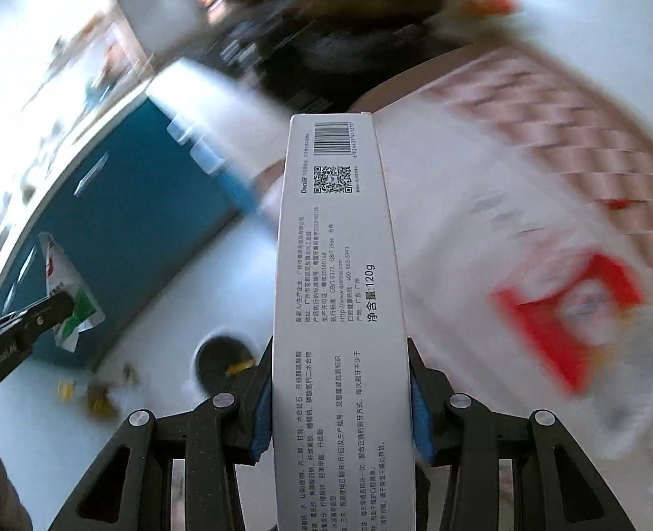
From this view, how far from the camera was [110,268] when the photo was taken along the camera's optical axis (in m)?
0.932

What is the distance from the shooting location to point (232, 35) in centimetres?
54.1

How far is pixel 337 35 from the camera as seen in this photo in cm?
36.9

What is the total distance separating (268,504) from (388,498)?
3.679 ft

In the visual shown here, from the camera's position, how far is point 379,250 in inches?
4.63

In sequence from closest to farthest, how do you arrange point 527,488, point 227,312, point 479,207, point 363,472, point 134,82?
1. point 527,488
2. point 363,472
3. point 479,207
4. point 134,82
5. point 227,312

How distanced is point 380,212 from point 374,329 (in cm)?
5.2

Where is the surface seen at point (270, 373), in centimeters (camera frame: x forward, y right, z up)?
(9.6, -2.0, -3.7)

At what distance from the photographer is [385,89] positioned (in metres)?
0.373

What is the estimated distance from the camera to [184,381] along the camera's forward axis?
108.2cm

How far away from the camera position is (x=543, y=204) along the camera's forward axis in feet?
0.890

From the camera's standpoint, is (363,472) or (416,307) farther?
(416,307)

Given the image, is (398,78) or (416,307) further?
(398,78)

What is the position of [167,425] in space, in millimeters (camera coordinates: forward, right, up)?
(70, -48, -47)

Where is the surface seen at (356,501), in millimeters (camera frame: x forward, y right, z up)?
(75, 9, -78)

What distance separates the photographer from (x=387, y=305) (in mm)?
107

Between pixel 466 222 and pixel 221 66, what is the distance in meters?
0.653

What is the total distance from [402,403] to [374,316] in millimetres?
33

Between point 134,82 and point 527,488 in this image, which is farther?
point 134,82

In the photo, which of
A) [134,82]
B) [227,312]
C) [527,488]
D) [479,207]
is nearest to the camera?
[527,488]

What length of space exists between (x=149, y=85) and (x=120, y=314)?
0.989 metres

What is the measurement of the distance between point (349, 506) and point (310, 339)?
6.2cm

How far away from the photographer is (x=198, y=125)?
1.539ft
